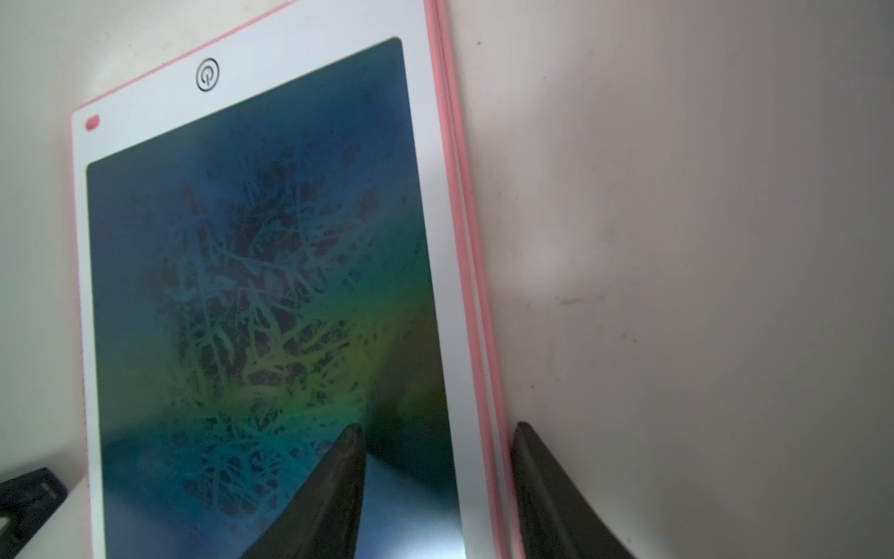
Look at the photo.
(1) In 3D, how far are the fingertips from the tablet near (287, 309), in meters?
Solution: 0.07 m
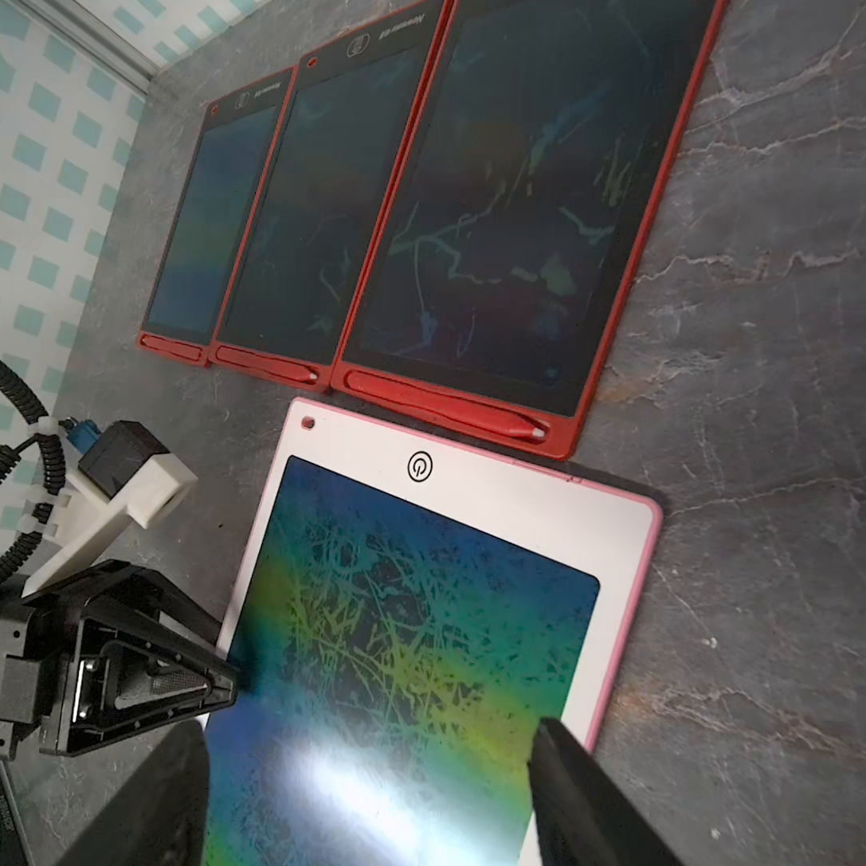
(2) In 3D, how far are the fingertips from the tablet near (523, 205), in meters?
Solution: 0.22 m
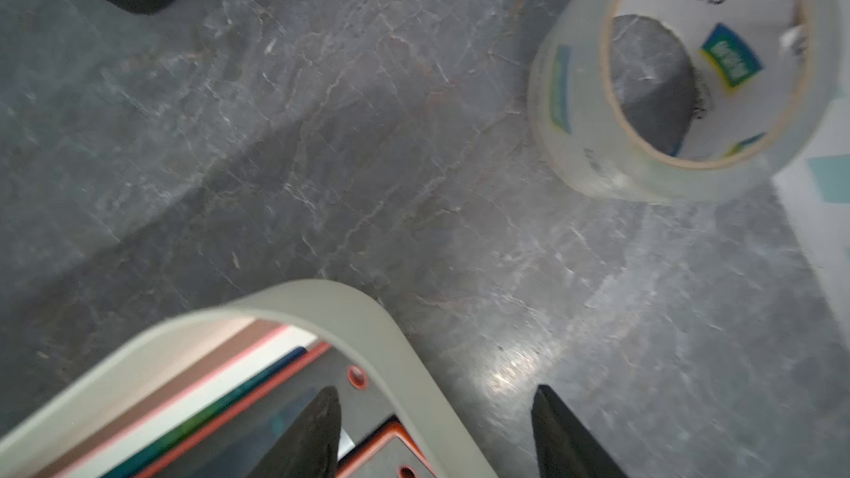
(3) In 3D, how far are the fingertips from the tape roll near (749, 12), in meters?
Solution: 0.19 m
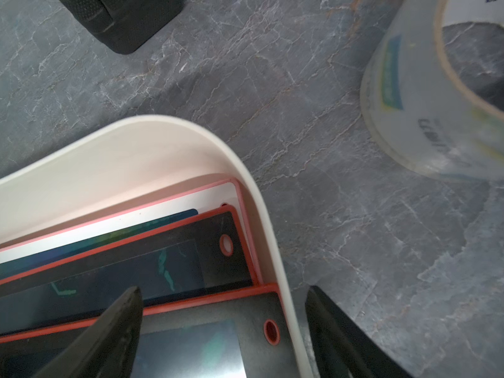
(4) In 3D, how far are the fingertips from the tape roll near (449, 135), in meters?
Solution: 0.11 m
